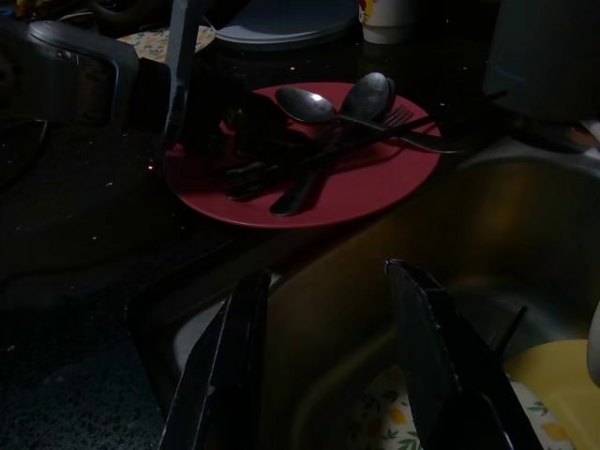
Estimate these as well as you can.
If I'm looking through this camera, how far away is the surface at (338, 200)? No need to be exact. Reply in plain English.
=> From the viewpoint of this photo, the surface at (338, 200) is 25 centimeters away.
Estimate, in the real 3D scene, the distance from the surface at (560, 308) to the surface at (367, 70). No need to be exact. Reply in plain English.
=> Measured in 3D, the distance from the surface at (560, 308) to the surface at (367, 70) is 33 centimeters.
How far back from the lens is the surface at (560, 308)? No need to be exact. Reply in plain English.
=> Along the camera's viewing axis, the surface at (560, 308) is 38 centimeters out.
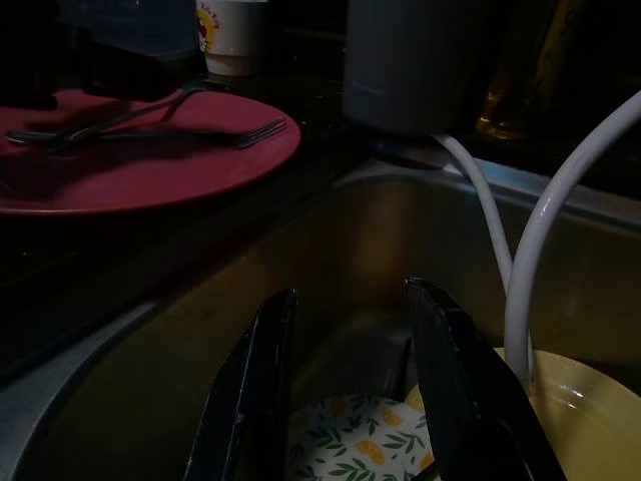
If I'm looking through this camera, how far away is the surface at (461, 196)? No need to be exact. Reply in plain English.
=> From the viewpoint of this photo, the surface at (461, 196) is 33 centimeters away.
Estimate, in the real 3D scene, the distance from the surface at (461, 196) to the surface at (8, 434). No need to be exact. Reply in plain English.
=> Measured in 3D, the distance from the surface at (461, 196) to the surface at (8, 434) is 31 centimeters.
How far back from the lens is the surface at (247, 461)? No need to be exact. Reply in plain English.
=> Along the camera's viewing axis, the surface at (247, 461) is 6 centimeters out.
